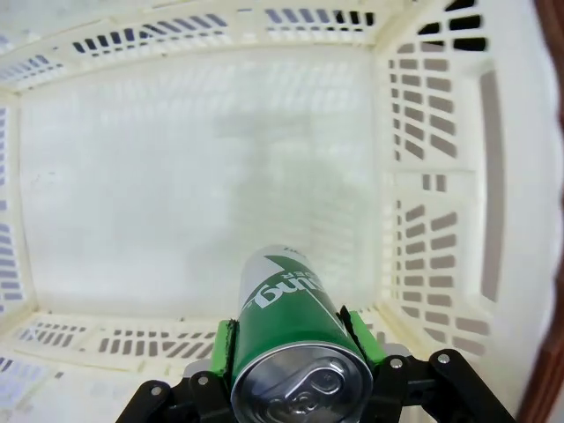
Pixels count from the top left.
Point (442, 264) and the slim green metal can at (284, 303) sit about 4in from each other.
Point (81, 16) and point (318, 81) sit about 7in from each other.
Point (404, 144) and point (312, 241) sit about 4in from each other.
Point (515, 222) and point (323, 251) sit about 7in from each other.
In this photo, of point (404, 144) and the slim green metal can at (284, 303), the one closer to the camera is the slim green metal can at (284, 303).
